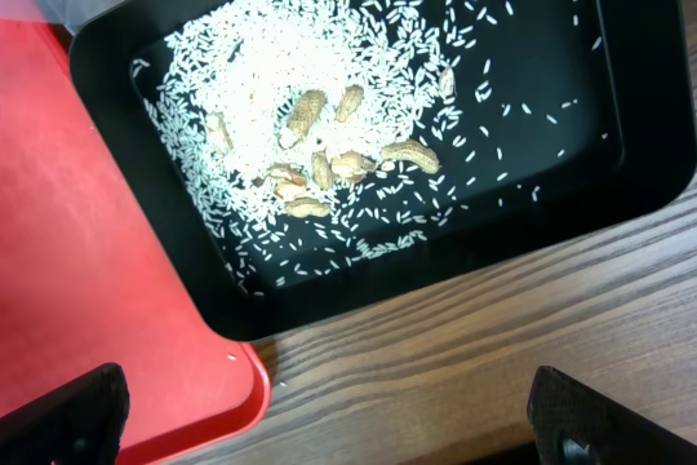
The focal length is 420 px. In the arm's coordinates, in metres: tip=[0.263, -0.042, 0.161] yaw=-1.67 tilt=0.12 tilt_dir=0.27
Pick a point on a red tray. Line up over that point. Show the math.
Red tray: pixel (54, 297)
Going straight down, the gripper lands at: (341, 202)
Gap right in the picture ≈ -0.201 m
Gap up in the picture ≈ -0.073 m
Picture right, in the arm's axes = (cos(yaw), sin(yaw)) = (cos(-1.67), sin(-1.67)) = (-0.099, -0.995)
Picture up, in the arm's axes = (-sin(yaw), cos(yaw)) = (0.995, -0.099)
Move = gap right × picture right + gap up × picture up = -0.201 × (-0.099, -0.995) + (-0.073) × (0.995, -0.099) = (-0.053, 0.207) m
New position = tip + move = (0.263, -0.042) + (-0.053, 0.207) = (0.210, 0.165) m
Distance to move = √((-0.053)² + 0.207²) = 0.214 m
Already lined up (within 0.02 m)? 0.214 ≥ 0.02, so no
